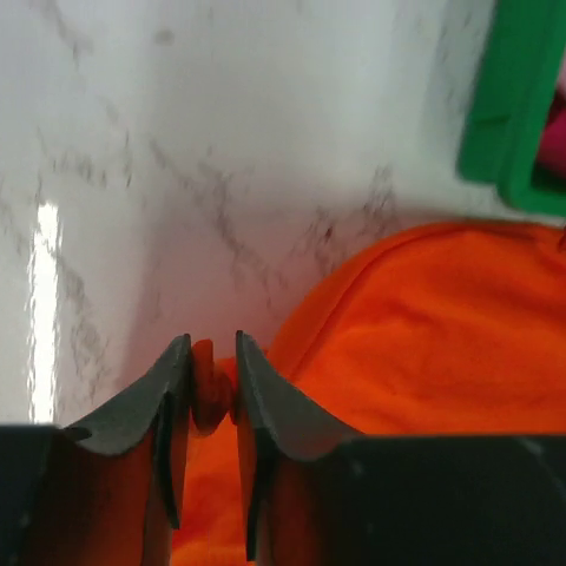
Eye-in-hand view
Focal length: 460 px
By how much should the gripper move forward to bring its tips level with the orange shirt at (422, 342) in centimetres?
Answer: 7.6 centimetres
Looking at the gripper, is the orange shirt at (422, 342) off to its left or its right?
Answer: right
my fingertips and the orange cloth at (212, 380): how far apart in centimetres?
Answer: 2.5 centimetres
